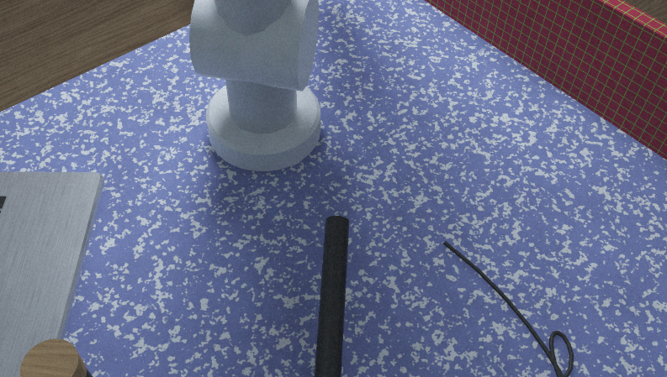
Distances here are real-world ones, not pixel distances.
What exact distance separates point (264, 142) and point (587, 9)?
0.384 meters

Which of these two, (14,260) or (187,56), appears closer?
(14,260)

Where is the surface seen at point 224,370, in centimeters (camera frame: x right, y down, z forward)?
(-9.7, 16.2, 60.9)

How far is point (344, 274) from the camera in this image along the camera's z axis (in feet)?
1.979

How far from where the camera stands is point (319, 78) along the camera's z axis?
853mm

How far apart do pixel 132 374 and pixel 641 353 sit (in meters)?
0.458

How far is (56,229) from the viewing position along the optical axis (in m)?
0.686

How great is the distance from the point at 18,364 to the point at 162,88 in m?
0.371

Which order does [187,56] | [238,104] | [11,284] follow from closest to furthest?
[11,284] → [238,104] → [187,56]

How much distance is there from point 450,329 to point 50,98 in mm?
538

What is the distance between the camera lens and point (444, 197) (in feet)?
2.421

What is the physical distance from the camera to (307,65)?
2.276 feet

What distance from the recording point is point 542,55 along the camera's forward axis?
844 mm

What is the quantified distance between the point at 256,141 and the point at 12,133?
289 mm

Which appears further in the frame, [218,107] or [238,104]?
[218,107]

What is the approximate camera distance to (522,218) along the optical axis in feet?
2.369

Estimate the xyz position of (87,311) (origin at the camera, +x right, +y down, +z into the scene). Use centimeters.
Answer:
(-23.0, 11.6, 64.3)

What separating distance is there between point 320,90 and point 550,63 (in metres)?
0.282

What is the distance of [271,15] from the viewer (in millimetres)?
628

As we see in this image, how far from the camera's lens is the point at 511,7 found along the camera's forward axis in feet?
2.764

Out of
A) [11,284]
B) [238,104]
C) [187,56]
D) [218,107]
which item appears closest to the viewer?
[11,284]

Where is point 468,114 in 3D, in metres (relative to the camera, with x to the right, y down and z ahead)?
(0.161, -0.088, 0.819)
